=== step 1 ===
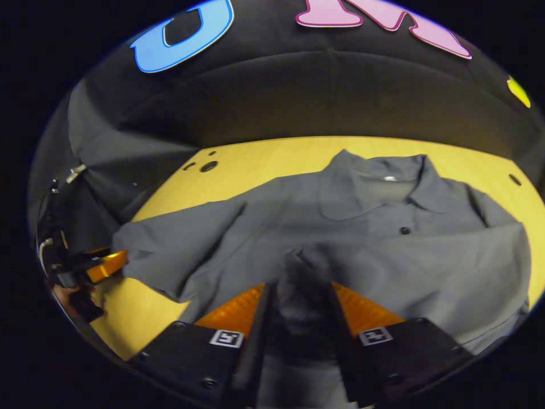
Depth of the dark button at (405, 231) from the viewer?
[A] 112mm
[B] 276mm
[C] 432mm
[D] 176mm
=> D
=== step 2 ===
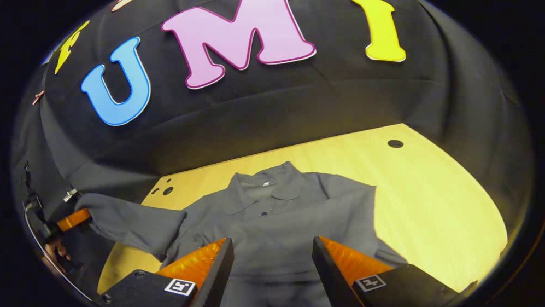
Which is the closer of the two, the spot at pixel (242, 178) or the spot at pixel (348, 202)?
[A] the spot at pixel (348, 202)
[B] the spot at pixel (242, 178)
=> A
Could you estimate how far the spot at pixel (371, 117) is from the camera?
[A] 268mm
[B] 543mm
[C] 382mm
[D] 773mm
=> B
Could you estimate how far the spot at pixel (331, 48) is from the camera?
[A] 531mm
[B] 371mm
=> B
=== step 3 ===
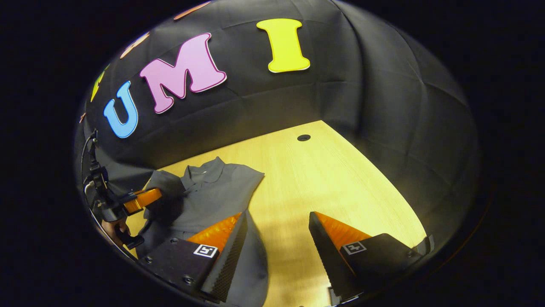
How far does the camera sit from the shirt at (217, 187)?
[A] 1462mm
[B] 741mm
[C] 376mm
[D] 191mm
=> C
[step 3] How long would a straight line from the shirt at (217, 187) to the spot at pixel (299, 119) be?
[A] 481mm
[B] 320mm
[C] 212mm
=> A
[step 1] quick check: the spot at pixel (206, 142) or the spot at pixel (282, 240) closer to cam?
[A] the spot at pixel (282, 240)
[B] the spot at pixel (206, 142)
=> A
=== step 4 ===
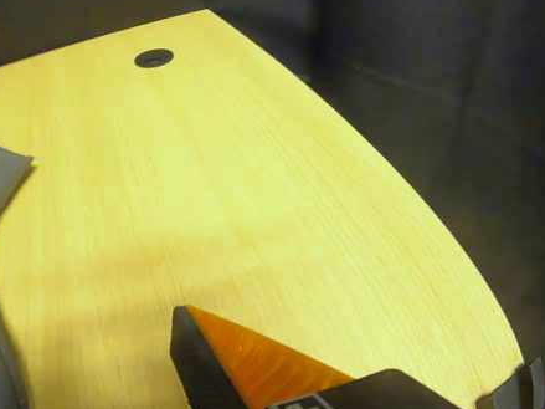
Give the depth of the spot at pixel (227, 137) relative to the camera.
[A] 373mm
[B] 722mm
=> A
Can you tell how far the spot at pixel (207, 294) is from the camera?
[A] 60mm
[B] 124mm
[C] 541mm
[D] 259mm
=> D
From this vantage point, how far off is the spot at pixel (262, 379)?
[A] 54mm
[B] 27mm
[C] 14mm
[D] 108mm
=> D
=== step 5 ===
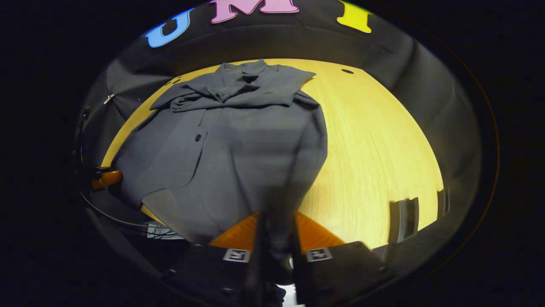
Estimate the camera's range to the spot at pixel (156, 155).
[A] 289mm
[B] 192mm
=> B
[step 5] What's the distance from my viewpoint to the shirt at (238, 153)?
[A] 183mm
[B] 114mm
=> A
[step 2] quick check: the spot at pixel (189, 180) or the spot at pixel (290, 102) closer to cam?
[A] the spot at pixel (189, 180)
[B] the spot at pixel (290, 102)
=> B
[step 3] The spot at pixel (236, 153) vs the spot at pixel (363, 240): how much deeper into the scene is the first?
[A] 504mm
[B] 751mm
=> A
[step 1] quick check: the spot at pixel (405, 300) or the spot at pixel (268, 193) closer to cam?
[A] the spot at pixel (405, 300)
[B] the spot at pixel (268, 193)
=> A
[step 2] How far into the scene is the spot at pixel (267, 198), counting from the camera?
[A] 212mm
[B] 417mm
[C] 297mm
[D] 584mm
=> B
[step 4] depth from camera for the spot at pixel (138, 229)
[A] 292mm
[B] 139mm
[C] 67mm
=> A
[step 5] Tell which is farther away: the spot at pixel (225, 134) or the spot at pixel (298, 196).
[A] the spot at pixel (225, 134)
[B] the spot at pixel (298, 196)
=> A
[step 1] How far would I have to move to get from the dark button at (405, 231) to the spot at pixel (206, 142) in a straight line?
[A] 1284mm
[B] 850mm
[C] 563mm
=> C
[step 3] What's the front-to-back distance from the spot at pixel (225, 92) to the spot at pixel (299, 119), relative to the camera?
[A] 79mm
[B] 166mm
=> B
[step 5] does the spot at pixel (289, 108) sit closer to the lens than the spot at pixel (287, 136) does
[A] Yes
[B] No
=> B
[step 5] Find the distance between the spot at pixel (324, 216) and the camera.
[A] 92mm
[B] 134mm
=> B
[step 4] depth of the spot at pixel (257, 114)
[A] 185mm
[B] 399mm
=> B
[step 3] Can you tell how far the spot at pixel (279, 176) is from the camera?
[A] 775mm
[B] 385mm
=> B
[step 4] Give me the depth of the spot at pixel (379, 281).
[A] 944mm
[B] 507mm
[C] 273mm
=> C
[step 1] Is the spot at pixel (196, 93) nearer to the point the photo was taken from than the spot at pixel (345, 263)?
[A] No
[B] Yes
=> A
